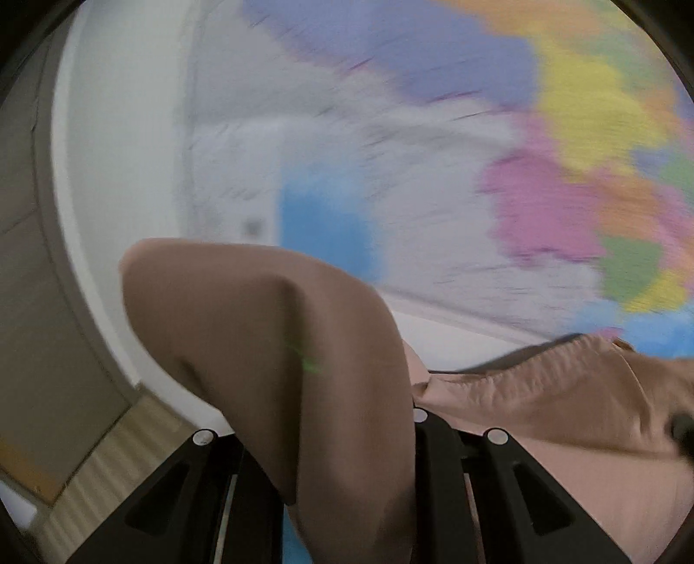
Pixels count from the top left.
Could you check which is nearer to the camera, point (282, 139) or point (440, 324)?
point (282, 139)
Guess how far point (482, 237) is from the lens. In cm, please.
roughly 19.5 centimetres
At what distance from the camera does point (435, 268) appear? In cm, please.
roughly 22.4 centimetres
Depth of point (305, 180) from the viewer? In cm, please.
roughly 21.8 centimetres
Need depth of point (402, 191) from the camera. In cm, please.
roughly 19.9 centimetres
